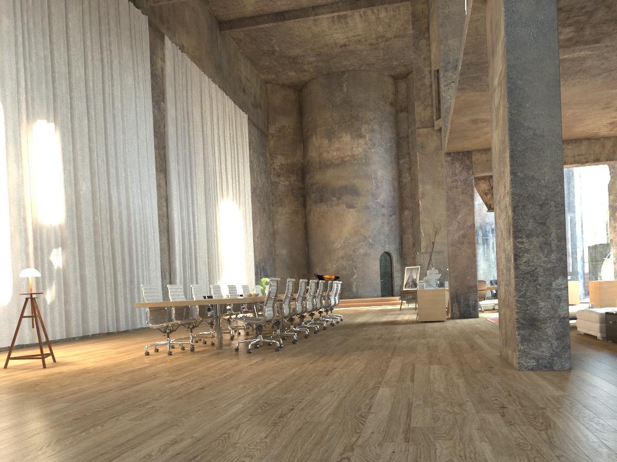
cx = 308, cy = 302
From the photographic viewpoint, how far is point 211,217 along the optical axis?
18700mm

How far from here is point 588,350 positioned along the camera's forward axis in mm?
5877

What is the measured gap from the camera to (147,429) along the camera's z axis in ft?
10.7

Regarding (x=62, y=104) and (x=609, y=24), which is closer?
(x=609, y=24)

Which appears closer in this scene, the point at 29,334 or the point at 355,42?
the point at 29,334

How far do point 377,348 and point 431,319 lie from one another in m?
4.82

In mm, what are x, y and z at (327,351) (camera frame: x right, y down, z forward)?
(250, 649, 6985)

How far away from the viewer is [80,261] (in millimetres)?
11459

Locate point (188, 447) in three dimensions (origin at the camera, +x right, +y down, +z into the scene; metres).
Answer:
(-0.64, 0.78, 2.83)

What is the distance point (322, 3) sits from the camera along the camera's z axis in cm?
1981

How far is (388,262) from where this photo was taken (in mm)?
26866

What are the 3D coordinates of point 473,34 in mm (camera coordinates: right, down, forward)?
(2016, -3282, 6476)

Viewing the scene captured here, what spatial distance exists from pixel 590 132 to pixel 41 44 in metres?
11.3

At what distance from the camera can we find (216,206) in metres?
19.1

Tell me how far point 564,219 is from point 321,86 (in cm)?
2412

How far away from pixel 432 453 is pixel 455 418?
69cm

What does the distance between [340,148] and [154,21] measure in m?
12.3

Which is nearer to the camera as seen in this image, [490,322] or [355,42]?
[490,322]

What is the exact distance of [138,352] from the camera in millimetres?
8032

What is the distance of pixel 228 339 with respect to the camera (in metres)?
9.64

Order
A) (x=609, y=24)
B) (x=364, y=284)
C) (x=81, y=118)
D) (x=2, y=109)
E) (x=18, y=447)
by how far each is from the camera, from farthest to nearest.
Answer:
(x=364, y=284), (x=81, y=118), (x=2, y=109), (x=609, y=24), (x=18, y=447)

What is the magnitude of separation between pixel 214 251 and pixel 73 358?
38.0 ft

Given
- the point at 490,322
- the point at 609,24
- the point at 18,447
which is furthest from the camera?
the point at 490,322
